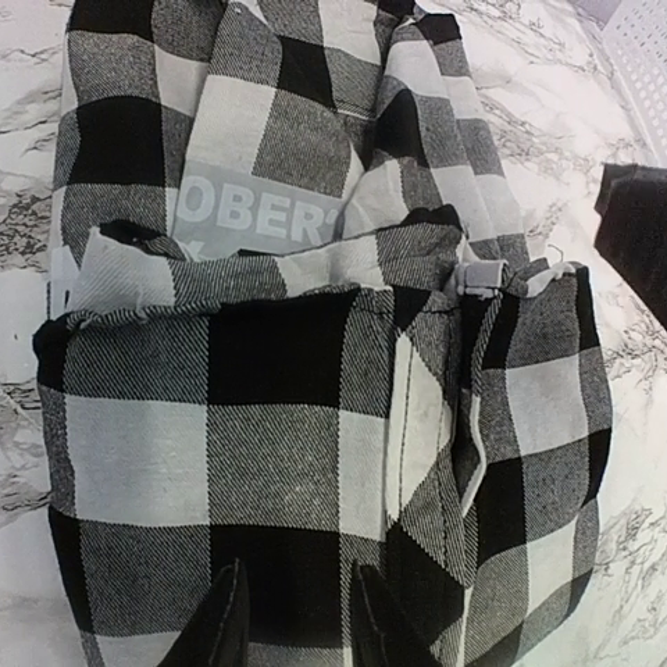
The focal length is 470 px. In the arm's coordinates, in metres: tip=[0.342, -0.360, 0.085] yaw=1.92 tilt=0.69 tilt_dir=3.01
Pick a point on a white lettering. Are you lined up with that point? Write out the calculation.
White lettering: pixel (268, 200)
Spot straight below the gripper: (247, 539)
Error right in the image ~ 0.010 m
Error up in the image ~ 0.116 m
Image right, in the arm's axes = (cos(yaw), sin(yaw)) = (cos(1.92), sin(1.92)) = (-0.342, 0.940)
Image up, in the arm's axes = (-sin(yaw), cos(yaw)) = (-0.940, -0.342)
Move = error right * image right + error up * image up = 0.010 * (-0.342, 0.940) + 0.116 * (-0.940, -0.342) = (-0.112, -0.030) m
Goal = tip + move = (0.342, -0.360) + (-0.112, -0.030) = (0.230, -0.390) m
Distance to move = sqrt((-0.112)**2 + (-0.030)**2) = 0.116 m
Lined up (within 0.02 m)? 0.116 >= 0.02, so no
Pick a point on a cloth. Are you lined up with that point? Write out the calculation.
Cloth: pixel (316, 409)
Spot straight below the gripper: (247, 539)
Error right in the image ~ 0.020 m
Error up in the image ~ 0.041 m
Image right, in the arm's axes = (cos(yaw), sin(yaw)) = (cos(1.92), sin(1.92)) = (-0.342, 0.940)
Image up, in the arm's axes = (-sin(yaw), cos(yaw)) = (-0.940, -0.342)
Move = error right * image right + error up * image up = 0.020 * (-0.342, 0.940) + 0.041 * (-0.940, -0.342) = (-0.045, 0.005) m
Goal = tip + move = (0.342, -0.360) + (-0.045, 0.005) = (0.297, -0.355) m
Distance to move = sqrt((-0.045)**2 + 0.005**2) = 0.045 m
Lined up (within 0.02 m)? 0.045 >= 0.02, so no
